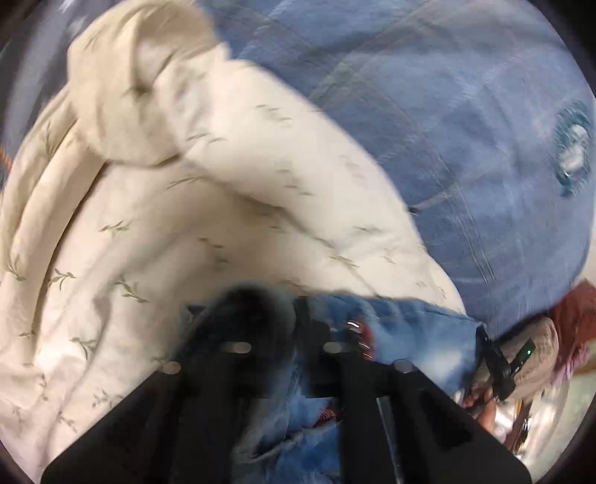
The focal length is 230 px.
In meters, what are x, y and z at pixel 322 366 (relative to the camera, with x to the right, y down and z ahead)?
(0.013, 0.047, 0.079)

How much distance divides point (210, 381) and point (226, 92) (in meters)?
0.164

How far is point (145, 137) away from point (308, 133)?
109 millimetres

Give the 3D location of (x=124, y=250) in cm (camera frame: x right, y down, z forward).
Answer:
(-9.0, 0.3, 10.4)

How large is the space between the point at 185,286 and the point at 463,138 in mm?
246

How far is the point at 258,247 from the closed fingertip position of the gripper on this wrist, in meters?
0.041

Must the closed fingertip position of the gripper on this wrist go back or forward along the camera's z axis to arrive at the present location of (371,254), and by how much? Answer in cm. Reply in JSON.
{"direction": "forward", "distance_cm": 6.9}

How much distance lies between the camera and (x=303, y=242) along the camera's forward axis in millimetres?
166

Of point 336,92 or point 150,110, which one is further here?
point 336,92

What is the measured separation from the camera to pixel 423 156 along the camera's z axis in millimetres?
170

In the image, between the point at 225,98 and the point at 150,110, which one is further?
the point at 225,98

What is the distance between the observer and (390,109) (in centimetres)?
14.8

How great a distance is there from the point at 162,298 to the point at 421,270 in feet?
0.913

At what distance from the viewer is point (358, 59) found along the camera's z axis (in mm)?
122

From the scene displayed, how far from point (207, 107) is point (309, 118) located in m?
0.072

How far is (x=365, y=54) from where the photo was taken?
0.118 meters

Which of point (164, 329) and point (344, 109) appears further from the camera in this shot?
point (344, 109)

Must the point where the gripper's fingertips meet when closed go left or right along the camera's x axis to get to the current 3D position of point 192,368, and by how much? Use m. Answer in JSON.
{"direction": "left", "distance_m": 0.035}

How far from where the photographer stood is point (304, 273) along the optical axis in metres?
0.162

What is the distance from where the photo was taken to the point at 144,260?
0.359 feet

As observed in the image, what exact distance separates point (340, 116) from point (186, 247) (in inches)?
5.92

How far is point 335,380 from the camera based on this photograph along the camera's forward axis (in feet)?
0.236

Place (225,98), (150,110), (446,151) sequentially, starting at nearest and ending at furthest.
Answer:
(150,110) → (225,98) → (446,151)

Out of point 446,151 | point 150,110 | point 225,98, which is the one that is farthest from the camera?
point 446,151

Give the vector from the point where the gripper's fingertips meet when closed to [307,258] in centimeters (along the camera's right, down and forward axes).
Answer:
(1.4, -2.4, 3.5)

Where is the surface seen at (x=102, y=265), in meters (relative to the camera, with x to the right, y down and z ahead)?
(-0.102, 0.011, 0.095)

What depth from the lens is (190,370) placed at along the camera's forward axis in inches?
2.78
